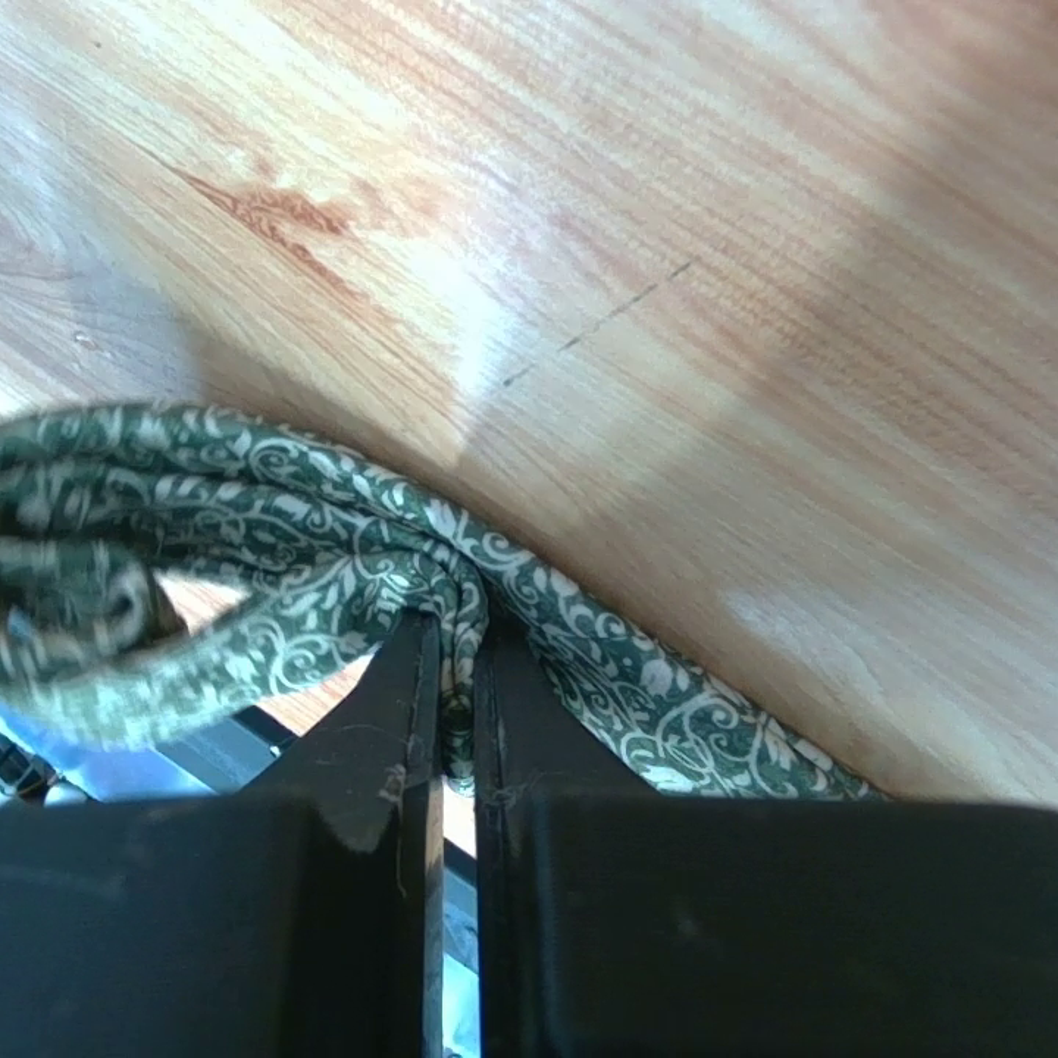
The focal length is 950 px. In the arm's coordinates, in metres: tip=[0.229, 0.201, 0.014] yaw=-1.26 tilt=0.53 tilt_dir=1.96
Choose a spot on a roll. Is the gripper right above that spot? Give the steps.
Roll: pixel (456, 641)
Where the gripper would land: (485, 605)
Gap right in the image ~ 0.004 m
Gap up in the image ~ 0.016 m, after correcting for the viewing angle (in raw pixels, the point is below the landing spot)
Image right, in the arm's axes = (cos(yaw), sin(yaw)) = (cos(-1.26), sin(-1.26)) = (0.306, -0.952)
Image up, in the arm's axes = (-sin(yaw), cos(yaw)) = (0.952, 0.306)
Move = gap right * image right + gap up * image up = 0.004 * (0.306, -0.952) + 0.016 * (0.952, 0.306) = (0.016, 0.001) m
Target = tip + move = (0.229, 0.201) + (0.016, 0.001) = (0.245, 0.202) m
Length of the move = sqrt(0.016**2 + 0.001**2) = 0.016 m
Lined up (within 0.02 m)? 0.016 < 0.02, so yes
